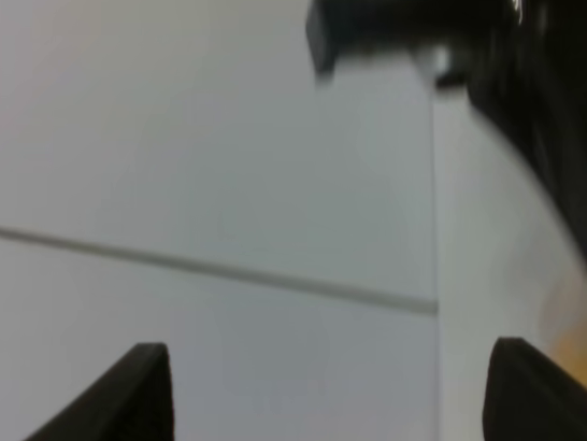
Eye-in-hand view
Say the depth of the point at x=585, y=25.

~196 millimeters

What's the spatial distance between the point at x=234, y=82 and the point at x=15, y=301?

~211 millimeters

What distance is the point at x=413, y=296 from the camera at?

~467 millimeters

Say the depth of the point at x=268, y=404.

~443 millimeters

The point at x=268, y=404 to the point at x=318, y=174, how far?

~164 millimeters

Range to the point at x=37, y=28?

~461 millimeters

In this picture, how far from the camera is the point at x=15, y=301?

~429 millimeters

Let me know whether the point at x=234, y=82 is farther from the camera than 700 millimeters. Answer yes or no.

no

